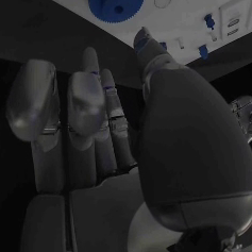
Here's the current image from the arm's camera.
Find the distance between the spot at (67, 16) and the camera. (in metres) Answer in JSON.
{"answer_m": 0.143}
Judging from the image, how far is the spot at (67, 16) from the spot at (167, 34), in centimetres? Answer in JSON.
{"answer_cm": 16.5}
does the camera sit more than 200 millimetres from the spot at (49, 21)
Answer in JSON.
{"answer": false}
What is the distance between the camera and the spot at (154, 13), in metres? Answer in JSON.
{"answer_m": 0.164}
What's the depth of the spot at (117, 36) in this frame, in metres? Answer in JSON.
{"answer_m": 0.199}
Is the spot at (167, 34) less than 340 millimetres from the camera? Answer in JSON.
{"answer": true}
